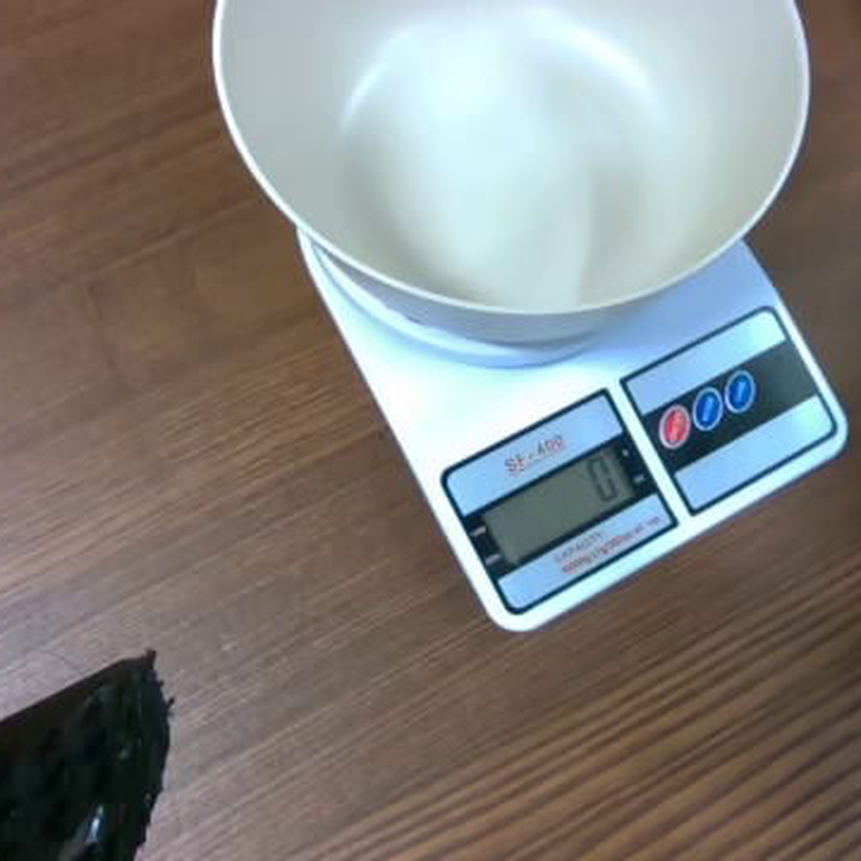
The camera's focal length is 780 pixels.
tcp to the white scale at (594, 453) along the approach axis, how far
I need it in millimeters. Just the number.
172
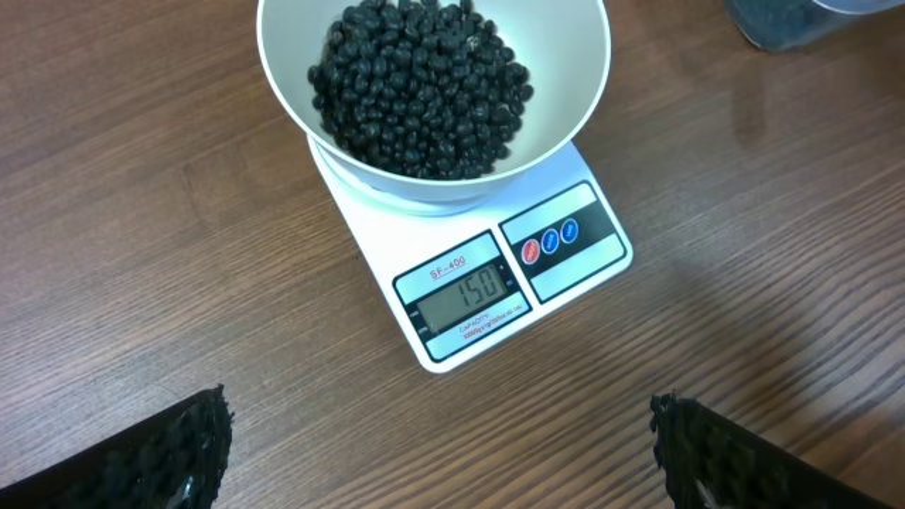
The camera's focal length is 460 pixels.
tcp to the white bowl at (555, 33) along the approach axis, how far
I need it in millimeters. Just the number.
222
